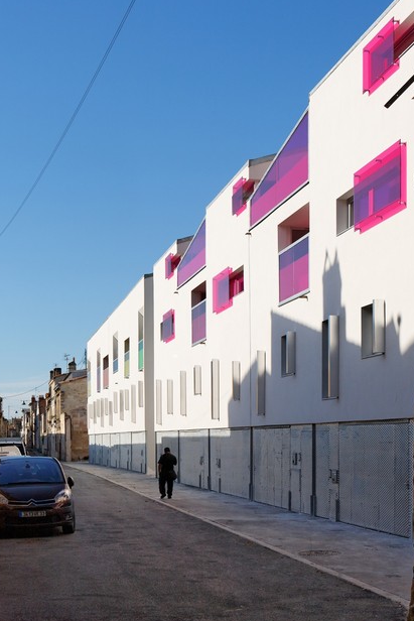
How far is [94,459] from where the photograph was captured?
70.7 meters

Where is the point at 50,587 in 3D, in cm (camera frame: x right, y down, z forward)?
(-202, 358, 1225)

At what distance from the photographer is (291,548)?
16.1m

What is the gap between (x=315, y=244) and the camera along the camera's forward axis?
22248mm

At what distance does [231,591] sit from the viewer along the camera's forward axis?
11838 mm

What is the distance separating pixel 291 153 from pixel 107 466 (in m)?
42.2

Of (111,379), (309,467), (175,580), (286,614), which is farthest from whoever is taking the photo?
(111,379)

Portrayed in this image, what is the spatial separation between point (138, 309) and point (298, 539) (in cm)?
3379

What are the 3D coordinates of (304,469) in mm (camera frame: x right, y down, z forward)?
(2306, 3746, 22473)

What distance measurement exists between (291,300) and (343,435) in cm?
459

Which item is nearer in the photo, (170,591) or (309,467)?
(170,591)

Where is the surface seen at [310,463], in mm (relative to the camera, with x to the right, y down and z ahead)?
(2401, 3533, 22037)

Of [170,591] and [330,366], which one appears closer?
[170,591]

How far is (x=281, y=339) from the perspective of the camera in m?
24.9

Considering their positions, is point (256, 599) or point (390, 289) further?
point (390, 289)

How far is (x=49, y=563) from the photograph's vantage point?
14.7 m

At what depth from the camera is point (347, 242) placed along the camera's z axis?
20.4m

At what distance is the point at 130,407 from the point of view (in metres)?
53.1

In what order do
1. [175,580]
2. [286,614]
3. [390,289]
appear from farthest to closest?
[390,289] → [175,580] → [286,614]

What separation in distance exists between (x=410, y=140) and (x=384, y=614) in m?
9.70

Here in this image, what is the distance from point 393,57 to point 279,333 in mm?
8867

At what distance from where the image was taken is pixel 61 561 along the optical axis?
14.9m

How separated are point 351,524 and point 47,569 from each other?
780 cm
